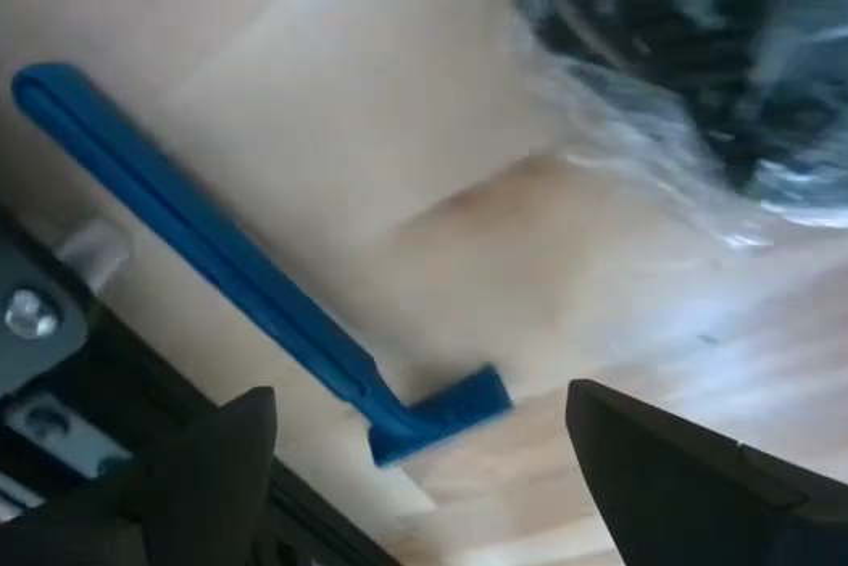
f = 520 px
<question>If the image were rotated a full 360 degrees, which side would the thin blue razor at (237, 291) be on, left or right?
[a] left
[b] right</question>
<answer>a</answer>
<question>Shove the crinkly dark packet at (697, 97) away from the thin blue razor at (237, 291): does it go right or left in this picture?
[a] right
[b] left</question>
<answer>a</answer>
